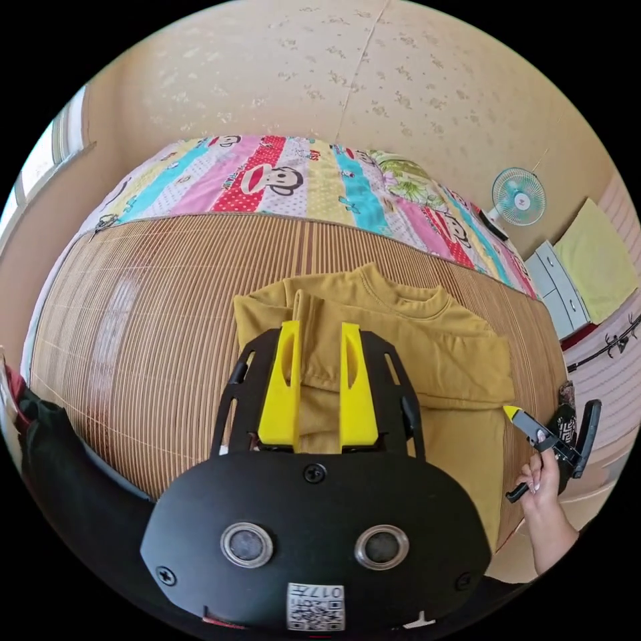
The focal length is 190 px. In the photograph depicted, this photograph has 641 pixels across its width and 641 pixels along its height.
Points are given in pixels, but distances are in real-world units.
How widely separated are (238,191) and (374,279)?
0.400m

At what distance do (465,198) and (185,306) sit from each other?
1.517 metres

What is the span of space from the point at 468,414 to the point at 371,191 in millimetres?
652

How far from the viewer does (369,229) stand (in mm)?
387

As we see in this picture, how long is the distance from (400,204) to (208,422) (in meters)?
0.759

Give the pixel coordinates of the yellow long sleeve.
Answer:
(427, 347)

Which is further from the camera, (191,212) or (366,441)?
(191,212)

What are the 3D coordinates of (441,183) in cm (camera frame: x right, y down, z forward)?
(70.4, -86.6, 78.7)

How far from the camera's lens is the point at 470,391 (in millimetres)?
249

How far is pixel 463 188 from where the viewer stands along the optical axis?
2.555 feet

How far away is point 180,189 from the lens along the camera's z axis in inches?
13.38

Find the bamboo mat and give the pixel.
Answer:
(133,347)

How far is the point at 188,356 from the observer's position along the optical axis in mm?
202

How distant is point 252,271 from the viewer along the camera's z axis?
0.891ft

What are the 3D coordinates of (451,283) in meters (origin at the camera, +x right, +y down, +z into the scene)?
(0.309, -0.108, 0.386)

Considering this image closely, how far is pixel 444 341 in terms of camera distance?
28.5 cm

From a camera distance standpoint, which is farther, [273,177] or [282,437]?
[273,177]

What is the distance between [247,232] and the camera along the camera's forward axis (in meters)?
0.305

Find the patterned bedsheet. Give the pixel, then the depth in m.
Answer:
[280,177], 0.425 m

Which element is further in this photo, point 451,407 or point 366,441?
point 451,407
